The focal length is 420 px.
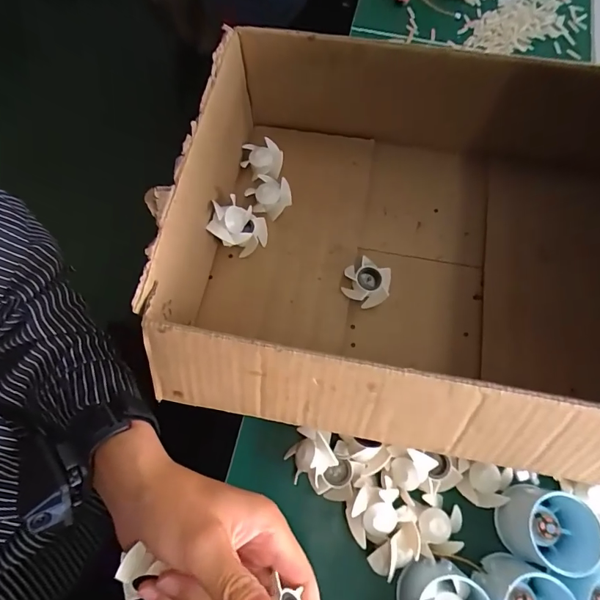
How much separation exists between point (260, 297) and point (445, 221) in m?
0.205

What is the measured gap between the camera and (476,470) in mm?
331

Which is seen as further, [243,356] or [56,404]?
[56,404]

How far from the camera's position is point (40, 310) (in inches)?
13.52

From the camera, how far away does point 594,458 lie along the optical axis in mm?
267

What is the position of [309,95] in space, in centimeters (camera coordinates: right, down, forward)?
(0.9, -20.3, 41.4)

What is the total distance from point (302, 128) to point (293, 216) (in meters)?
0.116

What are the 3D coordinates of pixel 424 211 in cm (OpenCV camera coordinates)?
(12.8, -9.1, 42.8)

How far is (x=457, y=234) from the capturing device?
1.382ft

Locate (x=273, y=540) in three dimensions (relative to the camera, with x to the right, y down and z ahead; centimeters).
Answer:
(-1.7, 15.0, 26.0)

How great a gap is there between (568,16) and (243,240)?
0.538 m

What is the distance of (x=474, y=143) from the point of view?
435mm

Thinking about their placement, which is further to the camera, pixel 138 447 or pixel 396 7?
pixel 396 7

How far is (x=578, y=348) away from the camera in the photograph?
43.2 cm

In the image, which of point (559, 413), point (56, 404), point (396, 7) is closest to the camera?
point (559, 413)

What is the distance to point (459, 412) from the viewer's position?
26.0cm

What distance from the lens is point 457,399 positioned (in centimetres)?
25.3

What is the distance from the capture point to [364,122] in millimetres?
432

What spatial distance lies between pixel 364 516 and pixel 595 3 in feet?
2.175

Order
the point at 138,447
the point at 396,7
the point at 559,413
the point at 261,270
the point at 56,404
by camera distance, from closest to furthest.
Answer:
the point at 559,413 → the point at 138,447 → the point at 56,404 → the point at 261,270 → the point at 396,7

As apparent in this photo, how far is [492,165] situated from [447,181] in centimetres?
5.5

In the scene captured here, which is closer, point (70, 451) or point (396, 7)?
point (70, 451)

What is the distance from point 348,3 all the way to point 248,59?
22.09 inches
